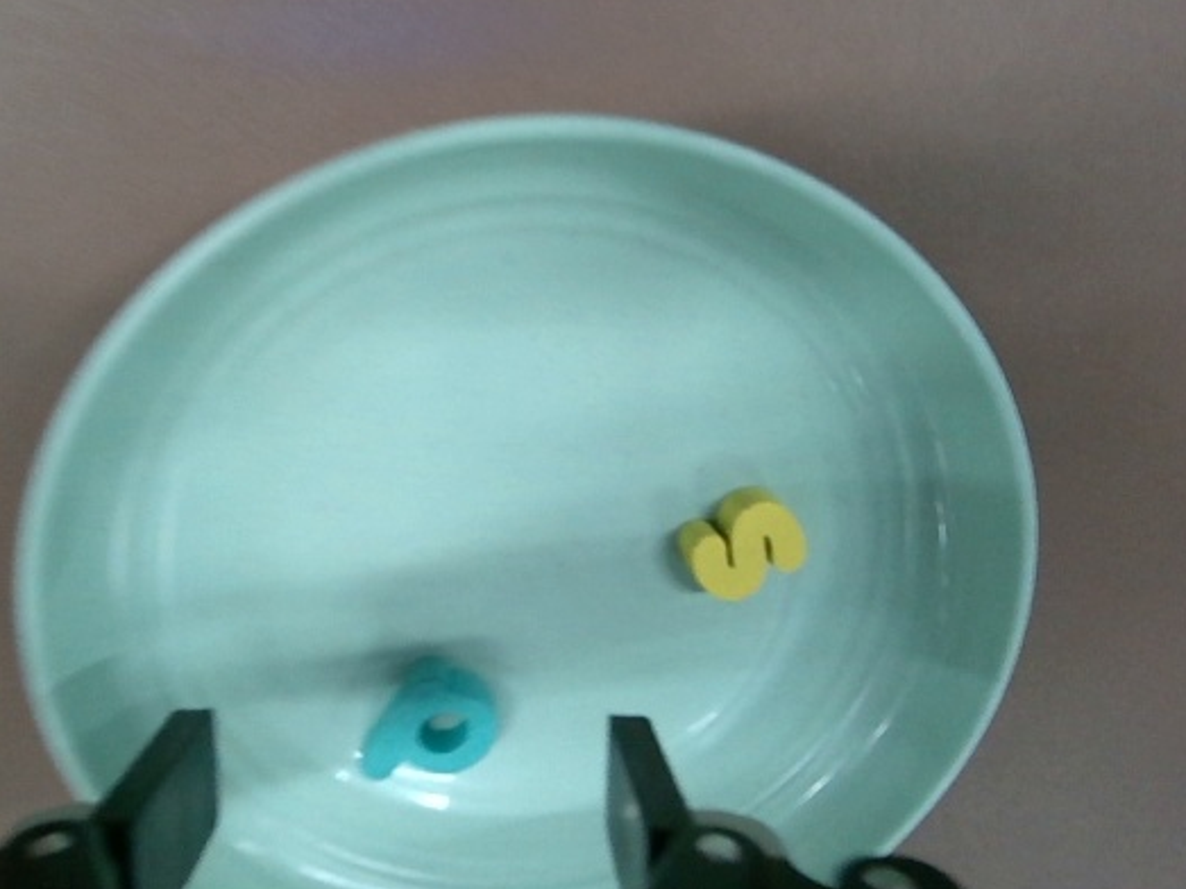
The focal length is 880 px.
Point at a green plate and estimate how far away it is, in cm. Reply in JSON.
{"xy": [529, 268], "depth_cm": 16.9}
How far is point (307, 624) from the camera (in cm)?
19.2
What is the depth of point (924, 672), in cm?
19.1
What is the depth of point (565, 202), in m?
0.161
